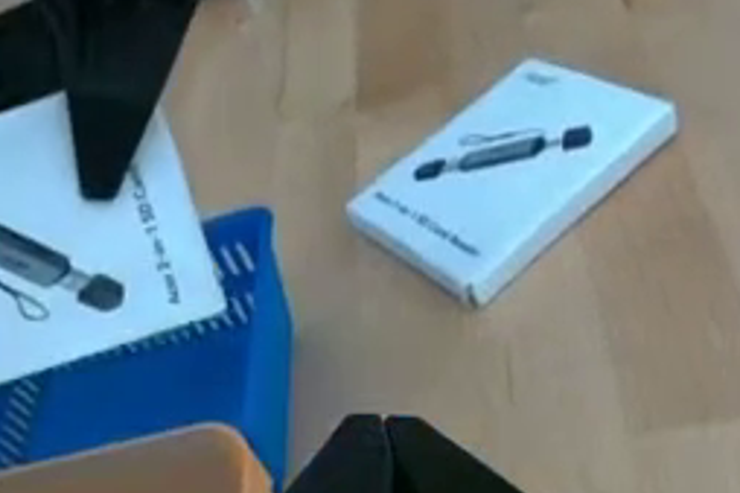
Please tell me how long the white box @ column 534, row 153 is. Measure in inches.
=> 4.7 inches
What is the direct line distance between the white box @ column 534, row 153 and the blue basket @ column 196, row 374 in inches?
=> 6.7 inches
